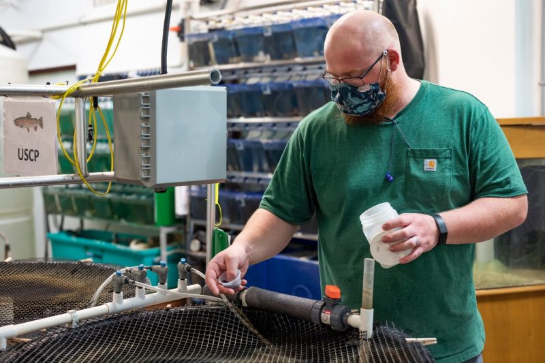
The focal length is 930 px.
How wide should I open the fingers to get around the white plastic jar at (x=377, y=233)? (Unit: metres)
Close to 0.08 m.
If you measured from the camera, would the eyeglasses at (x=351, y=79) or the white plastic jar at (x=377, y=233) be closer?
I'd say the white plastic jar.
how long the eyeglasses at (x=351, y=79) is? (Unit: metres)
I'd put the eyeglasses at (x=351, y=79) at 0.16 m.
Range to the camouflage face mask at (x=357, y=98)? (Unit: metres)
I'd say 2.33 m.
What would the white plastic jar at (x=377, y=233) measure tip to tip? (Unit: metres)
It measures roughly 0.14 m.
